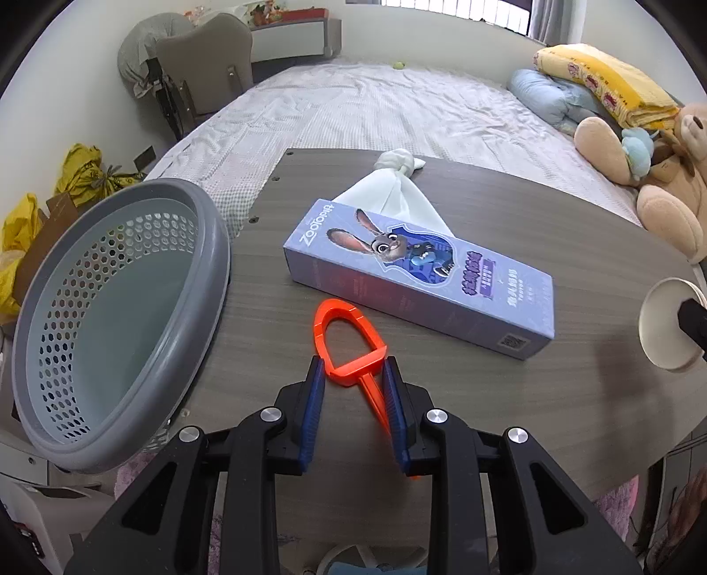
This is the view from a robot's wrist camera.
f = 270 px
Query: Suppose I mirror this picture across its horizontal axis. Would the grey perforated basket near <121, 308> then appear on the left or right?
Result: Left
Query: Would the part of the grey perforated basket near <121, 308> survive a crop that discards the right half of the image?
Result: Yes
